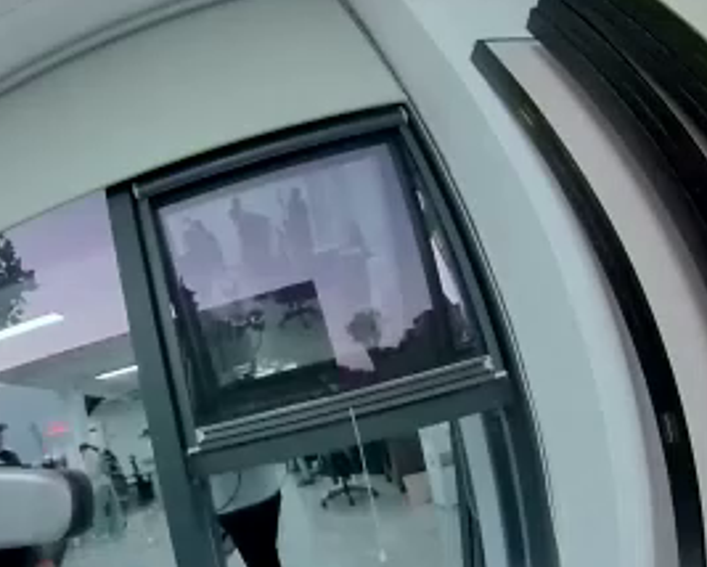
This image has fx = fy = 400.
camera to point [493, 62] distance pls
95.5 cm

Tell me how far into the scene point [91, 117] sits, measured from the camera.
104.1 cm

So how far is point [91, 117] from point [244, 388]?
94.4 cm

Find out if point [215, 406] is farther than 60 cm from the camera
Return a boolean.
True

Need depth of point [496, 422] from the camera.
114.0 cm

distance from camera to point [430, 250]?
115.6 cm

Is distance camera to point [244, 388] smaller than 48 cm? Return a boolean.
False

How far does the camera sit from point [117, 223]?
96.5 cm

